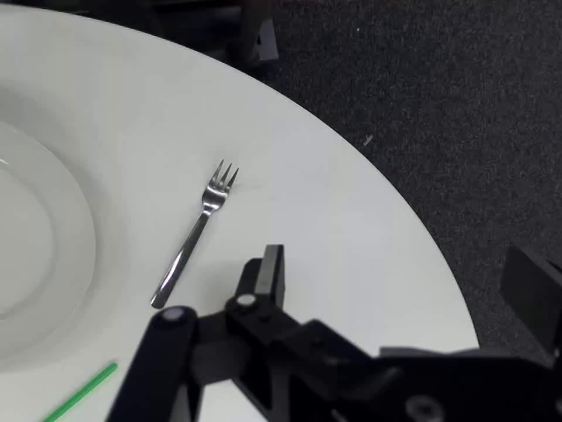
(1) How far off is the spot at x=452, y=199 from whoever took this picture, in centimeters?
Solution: 140cm.
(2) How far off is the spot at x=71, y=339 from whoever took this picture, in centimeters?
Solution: 47cm.
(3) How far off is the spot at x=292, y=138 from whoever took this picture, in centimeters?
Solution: 47cm.
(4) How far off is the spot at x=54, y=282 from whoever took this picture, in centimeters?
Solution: 44cm.
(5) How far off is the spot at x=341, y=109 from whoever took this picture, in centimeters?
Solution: 129cm.
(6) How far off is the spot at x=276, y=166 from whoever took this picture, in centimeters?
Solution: 47cm.
